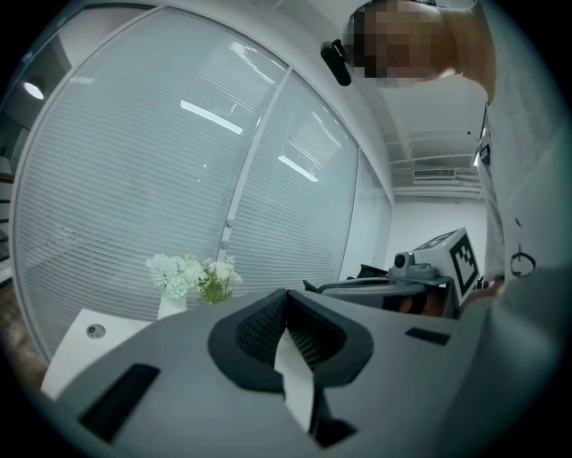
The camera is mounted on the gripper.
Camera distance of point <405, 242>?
~2.41 metres
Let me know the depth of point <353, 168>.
~1.26 metres
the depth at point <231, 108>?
~0.50 metres
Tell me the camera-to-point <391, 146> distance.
~2.11 metres
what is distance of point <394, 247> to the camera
~2.53 metres
